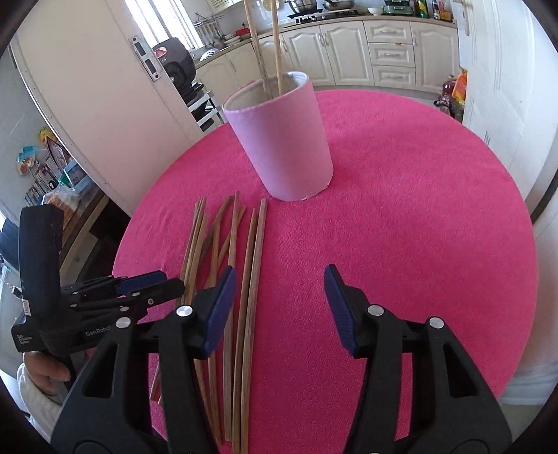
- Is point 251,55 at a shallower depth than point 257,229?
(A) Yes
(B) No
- B
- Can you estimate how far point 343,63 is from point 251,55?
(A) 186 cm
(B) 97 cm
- B
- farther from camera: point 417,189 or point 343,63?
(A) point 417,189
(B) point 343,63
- B
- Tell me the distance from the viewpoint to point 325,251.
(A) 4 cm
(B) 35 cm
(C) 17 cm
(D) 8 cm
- C
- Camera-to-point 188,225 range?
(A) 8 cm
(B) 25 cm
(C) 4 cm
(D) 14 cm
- B
